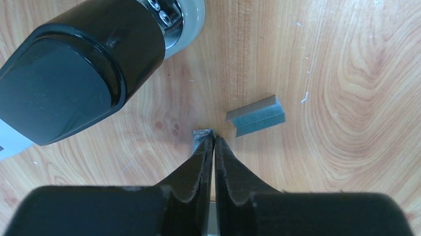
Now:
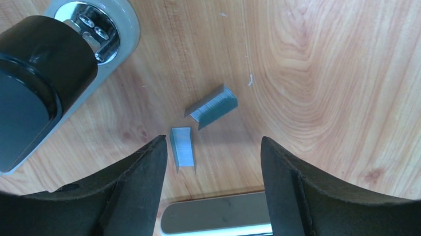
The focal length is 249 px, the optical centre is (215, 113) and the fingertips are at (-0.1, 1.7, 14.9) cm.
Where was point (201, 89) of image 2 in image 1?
[250, 96]
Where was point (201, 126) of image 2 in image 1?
[240, 133]
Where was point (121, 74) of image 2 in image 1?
[170, 63]
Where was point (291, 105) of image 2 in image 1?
[339, 131]
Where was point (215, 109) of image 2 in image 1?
[258, 120]
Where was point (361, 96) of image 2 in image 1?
[418, 138]
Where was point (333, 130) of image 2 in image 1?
[374, 164]
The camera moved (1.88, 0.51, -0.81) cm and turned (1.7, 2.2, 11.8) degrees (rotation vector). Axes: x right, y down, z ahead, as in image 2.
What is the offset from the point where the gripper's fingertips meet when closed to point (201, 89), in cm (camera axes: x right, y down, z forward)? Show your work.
Match in image 1: (250, 96)
Lens distortion: small
With the camera's turn undone = (250, 96) rotated by (-1.7, -2.2, -11.8) degrees = (237, 98)
Parallax in x = 237 − 201 = 36 px
Pixels from centre = 237 − 215 = 22 px
Depth = (focal length × move right − pixels from centre × move ahead) / parallax = (249 × 1.88 − 22 × (-0.81)) / 36 = (468.12 − (-17.82)) / 36 = 485.94 / 36 = 13.5 cm
Right of the camera = (x − centre x) × depth / focal length = (201 − 215) × 13.5 / 249 = -0.8 cm
Down from the camera = (y − centre y) × depth / focal length = (89 − 113) × 13.5 / 249 = -1.3 cm
From the fingertips = (right, down, depth) − fingertips = (-0.8, -1.3, 13.5) − (-0.1, 1.7, 14.9) = (-0.7, -3.0, -1.4) cm
Between the fingers? no
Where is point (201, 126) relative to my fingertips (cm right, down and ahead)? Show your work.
Match in image 1: (240, 133)
Lens distortion: small
With the camera's turn undone = (240, 133) rotated by (-1.7, -2.2, -11.8) degrees = (235, 136)
Parallax in x = 235 − 201 = 34 px
Pixels from centre = 235 − 215 = 20 px
Depth = (focal length × move right − pixels from centre × move ahead) / parallax = (249 × 1.88 − 20 × (-0.81)) / 34 = (468.12 − (-16.2)) / 34 = 484.32 / 34 = 14.2 cm
Right of the camera = (x − centre x) × depth / focal length = (201 − 215) × 14.2 / 249 = -0.8 cm
Down from the camera = (y − centre y) × depth / focal length = (126 − 113) × 14.2 / 249 = 0.7 cm
From the fingertips = (right, down, depth) − fingertips = (-0.8, 0.7, 14.2) − (-0.1, 1.7, 14.9) = (-0.7, -1.0, -0.7) cm
Between the fingers? maybe
